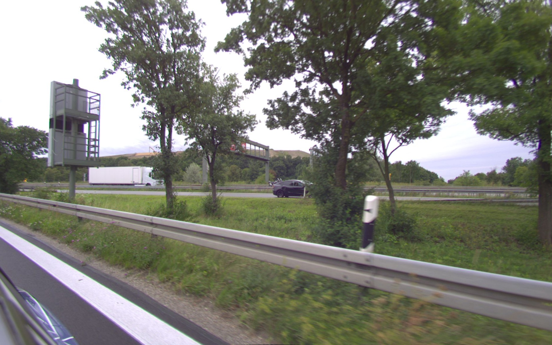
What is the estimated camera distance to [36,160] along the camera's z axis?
101 ft

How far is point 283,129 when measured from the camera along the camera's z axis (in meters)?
7.66

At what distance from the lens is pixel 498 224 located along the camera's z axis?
15.6 meters

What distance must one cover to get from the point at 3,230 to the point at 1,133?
26.4 metres

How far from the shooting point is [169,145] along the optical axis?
11378 mm

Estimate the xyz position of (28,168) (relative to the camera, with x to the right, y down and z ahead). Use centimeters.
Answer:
(-2548, -35, 3011)

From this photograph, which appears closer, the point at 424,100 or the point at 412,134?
the point at 424,100

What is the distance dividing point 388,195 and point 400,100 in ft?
83.4

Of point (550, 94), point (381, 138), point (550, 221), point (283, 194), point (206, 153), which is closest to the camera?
point (381, 138)

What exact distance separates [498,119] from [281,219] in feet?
38.4

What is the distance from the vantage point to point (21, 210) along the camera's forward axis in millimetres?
10975

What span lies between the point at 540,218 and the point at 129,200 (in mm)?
27659

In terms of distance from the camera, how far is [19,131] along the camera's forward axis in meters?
28.9

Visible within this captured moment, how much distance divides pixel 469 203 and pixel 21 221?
72.1 feet

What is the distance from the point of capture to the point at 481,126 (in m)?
12.9

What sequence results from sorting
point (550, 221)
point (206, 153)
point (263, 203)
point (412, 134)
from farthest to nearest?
point (263, 203) → point (206, 153) → point (550, 221) → point (412, 134)

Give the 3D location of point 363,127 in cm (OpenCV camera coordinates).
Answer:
(205, -97, 643)

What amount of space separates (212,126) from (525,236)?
54.4ft

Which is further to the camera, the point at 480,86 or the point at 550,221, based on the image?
the point at 550,221

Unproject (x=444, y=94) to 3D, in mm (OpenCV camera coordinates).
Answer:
(2949, -1273, 4893)

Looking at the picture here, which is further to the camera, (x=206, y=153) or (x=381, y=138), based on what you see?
(x=206, y=153)

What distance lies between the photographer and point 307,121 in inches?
278

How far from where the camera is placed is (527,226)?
13550 millimetres
